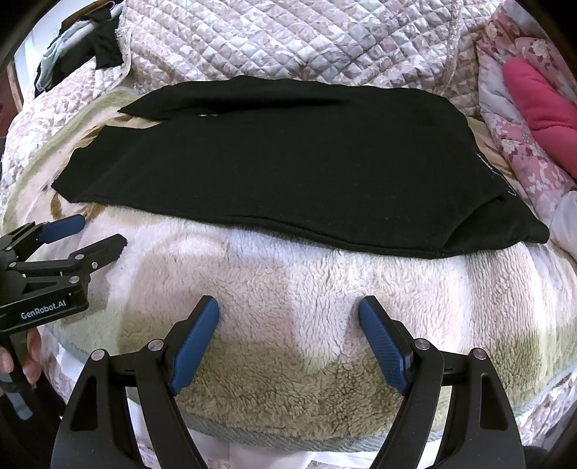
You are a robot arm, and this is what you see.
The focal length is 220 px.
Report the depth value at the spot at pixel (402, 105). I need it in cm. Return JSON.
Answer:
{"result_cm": 23.4}
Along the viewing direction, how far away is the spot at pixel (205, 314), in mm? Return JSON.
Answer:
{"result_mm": 92}
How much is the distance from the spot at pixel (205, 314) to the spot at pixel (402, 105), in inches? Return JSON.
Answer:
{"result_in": 12.9}
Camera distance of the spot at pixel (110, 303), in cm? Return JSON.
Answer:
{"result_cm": 11.1}
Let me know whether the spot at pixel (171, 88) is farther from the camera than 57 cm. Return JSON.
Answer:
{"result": false}
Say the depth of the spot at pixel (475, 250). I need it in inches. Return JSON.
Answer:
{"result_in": 4.2}
